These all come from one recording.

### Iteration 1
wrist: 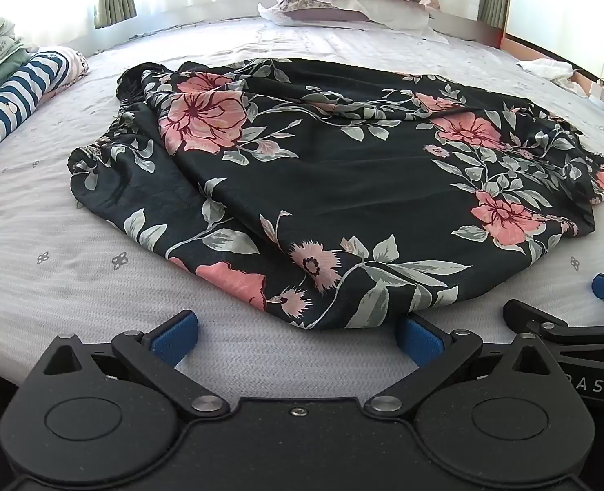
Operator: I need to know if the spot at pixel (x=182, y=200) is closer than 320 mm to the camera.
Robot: Yes

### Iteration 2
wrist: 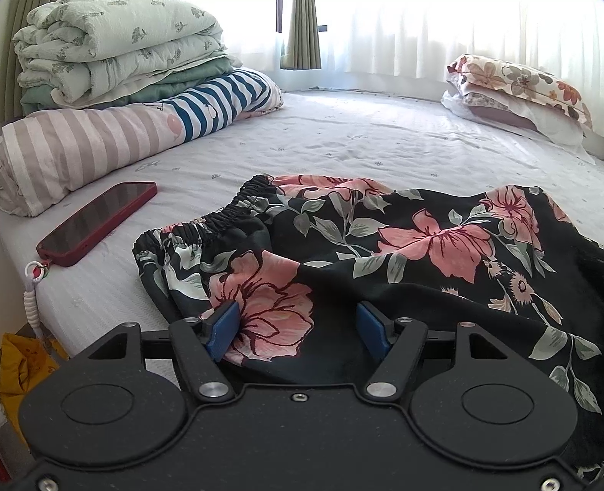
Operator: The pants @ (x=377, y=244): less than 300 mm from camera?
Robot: Yes
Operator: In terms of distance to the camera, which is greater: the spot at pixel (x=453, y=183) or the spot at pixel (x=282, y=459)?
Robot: spot at pixel (x=453, y=183)
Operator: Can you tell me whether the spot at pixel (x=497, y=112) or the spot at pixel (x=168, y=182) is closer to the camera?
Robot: spot at pixel (x=168, y=182)

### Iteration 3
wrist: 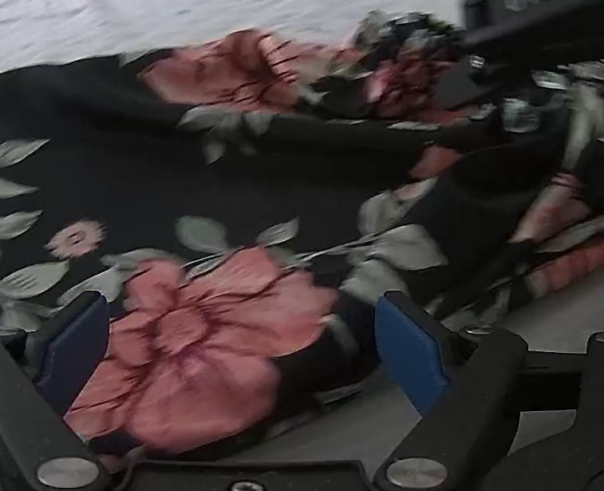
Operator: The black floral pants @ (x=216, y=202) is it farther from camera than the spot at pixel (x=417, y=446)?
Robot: Yes
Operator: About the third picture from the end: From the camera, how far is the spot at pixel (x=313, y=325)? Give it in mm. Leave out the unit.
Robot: 138
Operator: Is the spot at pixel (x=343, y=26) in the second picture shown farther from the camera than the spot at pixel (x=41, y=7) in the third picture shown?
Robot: Yes
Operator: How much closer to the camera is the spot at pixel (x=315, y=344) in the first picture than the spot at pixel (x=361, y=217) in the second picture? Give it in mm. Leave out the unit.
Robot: 104
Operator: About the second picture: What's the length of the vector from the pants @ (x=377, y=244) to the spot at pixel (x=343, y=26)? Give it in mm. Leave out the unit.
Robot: 1706
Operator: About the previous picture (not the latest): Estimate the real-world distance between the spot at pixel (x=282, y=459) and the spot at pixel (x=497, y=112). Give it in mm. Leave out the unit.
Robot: 1327
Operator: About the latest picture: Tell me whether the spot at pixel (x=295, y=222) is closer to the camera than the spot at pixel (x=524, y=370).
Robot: No
